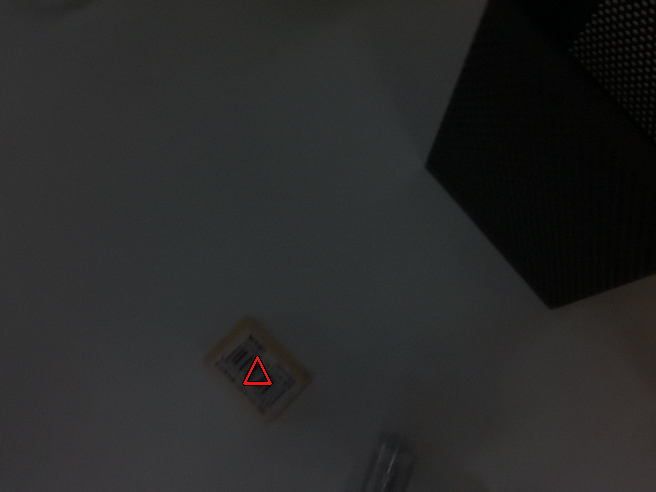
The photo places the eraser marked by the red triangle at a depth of 0.213 meters.
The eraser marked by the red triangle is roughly 0.023 meters across.
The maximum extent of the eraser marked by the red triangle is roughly 0.032 meters.
